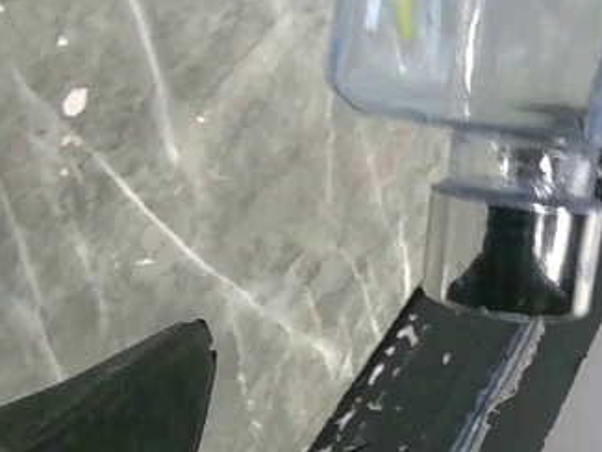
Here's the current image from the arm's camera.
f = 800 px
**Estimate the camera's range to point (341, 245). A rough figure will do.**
29 cm

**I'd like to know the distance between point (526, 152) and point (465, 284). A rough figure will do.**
3 cm

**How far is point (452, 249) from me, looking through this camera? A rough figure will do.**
15 cm

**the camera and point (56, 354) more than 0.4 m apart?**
no

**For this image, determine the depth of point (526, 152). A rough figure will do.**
14 cm

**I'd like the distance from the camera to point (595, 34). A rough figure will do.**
12 cm

